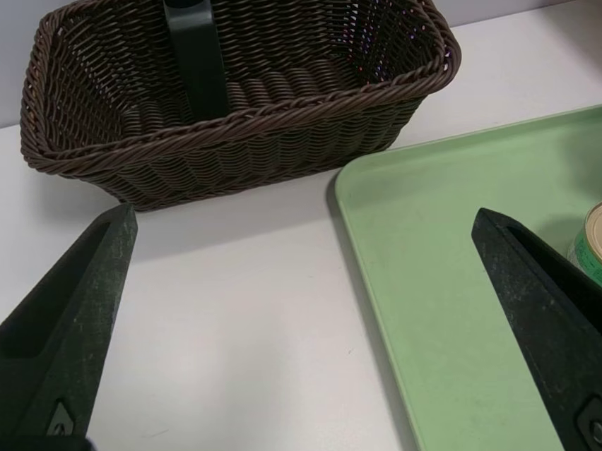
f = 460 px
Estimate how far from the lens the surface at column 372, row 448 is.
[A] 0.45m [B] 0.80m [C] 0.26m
[C] 0.26m
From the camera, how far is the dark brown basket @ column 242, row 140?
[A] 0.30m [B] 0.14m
[A] 0.30m
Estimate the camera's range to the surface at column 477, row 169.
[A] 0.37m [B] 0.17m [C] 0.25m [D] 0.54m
[A] 0.37m
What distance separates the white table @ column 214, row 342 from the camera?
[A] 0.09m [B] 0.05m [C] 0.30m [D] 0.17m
[C] 0.30m
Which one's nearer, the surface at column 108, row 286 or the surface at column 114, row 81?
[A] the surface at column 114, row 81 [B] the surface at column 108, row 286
[B] the surface at column 108, row 286
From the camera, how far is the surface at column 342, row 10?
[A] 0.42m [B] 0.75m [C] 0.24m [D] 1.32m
[A] 0.42m
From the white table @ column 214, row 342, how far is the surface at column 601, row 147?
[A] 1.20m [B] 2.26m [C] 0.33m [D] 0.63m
[C] 0.33m
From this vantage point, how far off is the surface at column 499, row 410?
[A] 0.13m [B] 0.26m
[B] 0.26m
